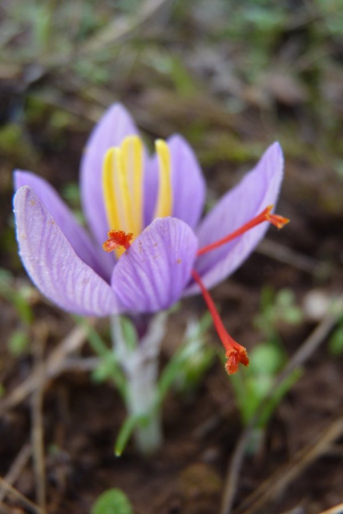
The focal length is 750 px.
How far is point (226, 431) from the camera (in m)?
0.171
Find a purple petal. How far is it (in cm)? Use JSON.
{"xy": [236, 217], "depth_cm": 14.3}
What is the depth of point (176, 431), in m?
0.174
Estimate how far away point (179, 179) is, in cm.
15.4
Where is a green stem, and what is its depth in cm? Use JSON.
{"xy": [142, 379], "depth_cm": 15.6}
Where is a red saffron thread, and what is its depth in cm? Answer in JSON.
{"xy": [224, 337], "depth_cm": 12.6}
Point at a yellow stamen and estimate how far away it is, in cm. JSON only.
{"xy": [117, 194], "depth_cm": 14.2}
